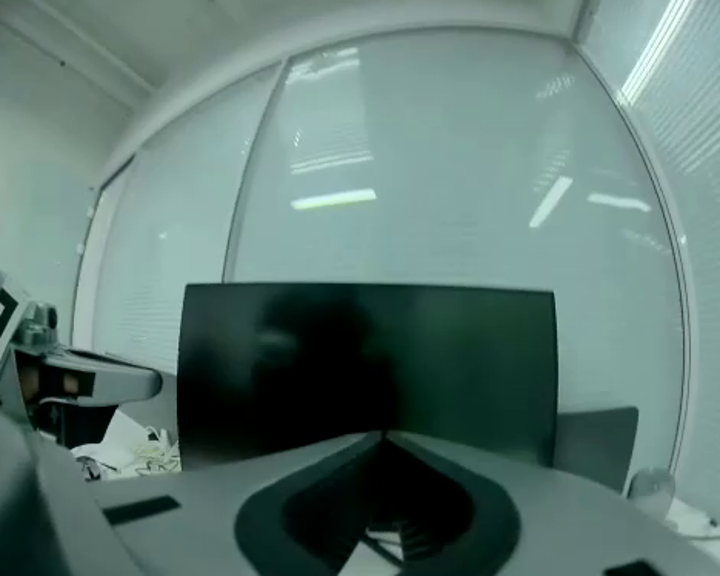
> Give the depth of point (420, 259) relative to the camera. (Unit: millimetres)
Around 484 mm
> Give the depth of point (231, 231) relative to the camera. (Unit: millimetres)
Around 676 mm
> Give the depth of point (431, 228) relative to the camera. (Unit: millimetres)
Around 492 mm
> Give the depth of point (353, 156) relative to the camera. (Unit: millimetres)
Around 598 mm
